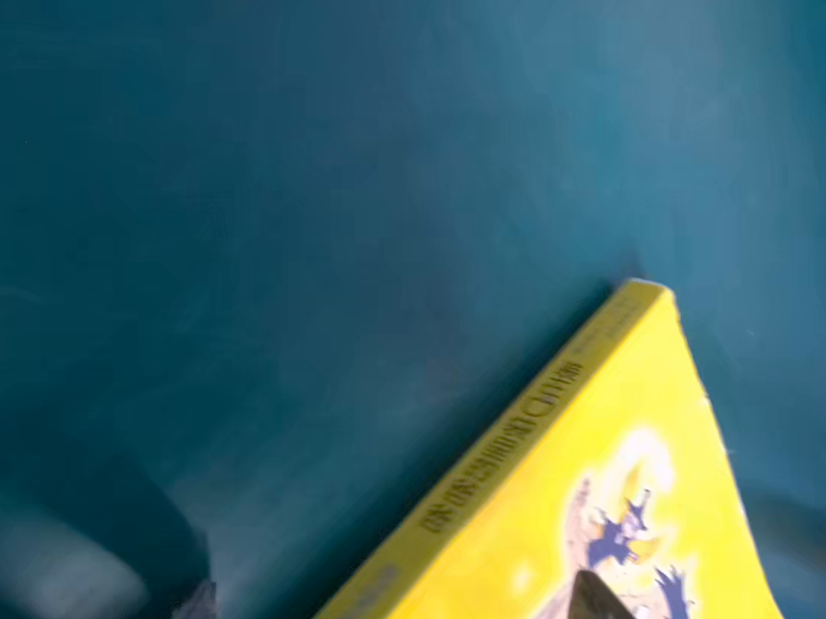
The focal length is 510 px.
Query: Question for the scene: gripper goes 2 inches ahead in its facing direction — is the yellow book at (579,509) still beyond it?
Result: No.
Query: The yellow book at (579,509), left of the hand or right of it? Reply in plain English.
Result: Right, judging by the image.
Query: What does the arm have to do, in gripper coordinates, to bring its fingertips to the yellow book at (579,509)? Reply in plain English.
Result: You'd move 1.9 inches right, 1.0 inches down and 1.2 inches forward.
